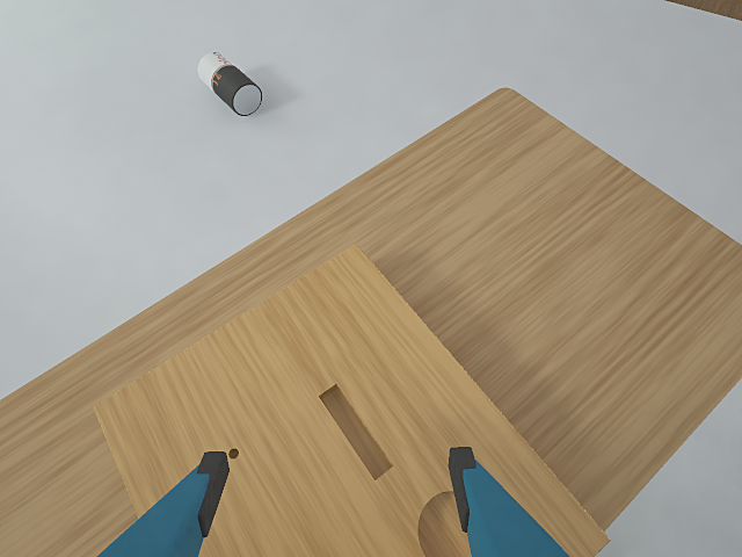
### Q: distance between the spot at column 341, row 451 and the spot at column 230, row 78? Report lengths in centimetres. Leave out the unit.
27.2

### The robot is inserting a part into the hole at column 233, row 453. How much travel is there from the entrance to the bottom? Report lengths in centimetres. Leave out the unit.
0.6

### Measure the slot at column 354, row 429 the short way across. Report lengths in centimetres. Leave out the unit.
1.0

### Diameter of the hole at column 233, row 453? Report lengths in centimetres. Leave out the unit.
0.5

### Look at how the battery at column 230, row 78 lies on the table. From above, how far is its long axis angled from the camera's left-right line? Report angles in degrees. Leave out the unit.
49

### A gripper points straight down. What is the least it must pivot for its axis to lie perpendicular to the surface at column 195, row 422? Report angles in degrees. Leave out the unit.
0

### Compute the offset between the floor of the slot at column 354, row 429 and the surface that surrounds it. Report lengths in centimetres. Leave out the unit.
0.8

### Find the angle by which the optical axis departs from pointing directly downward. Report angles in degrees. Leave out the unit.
29

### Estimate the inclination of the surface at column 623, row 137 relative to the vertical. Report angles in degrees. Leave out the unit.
90

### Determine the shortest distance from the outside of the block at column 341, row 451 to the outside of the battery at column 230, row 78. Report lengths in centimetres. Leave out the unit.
16.0

